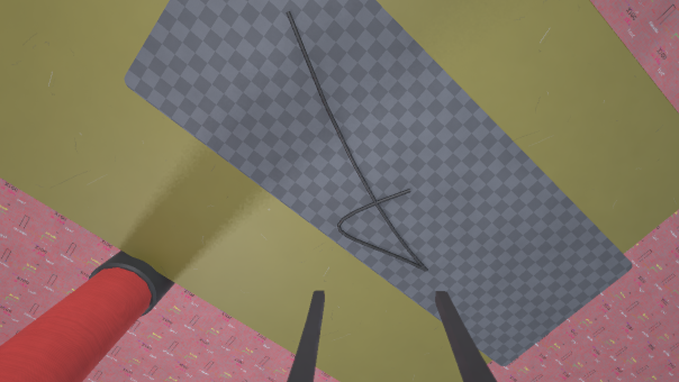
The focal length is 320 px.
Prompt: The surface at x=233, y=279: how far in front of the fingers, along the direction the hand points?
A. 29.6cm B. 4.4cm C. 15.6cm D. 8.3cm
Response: A

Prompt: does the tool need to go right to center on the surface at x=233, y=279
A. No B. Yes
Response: A

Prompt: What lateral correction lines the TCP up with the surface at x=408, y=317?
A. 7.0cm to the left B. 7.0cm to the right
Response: B

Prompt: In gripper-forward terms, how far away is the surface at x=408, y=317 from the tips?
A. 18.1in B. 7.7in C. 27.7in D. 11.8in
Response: D

